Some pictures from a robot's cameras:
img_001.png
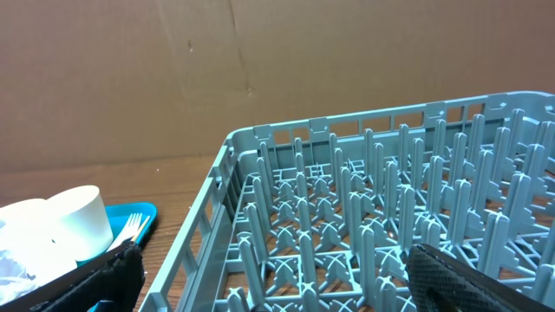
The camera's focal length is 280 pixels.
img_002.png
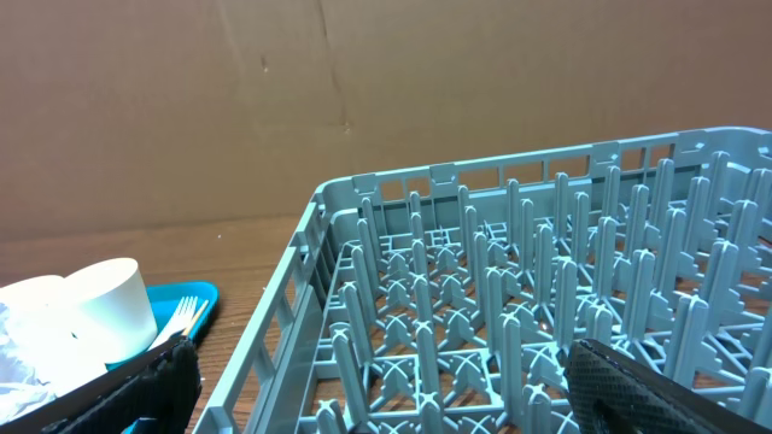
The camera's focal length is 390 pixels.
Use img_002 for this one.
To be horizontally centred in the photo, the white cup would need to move right.
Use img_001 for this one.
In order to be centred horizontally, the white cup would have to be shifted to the right.
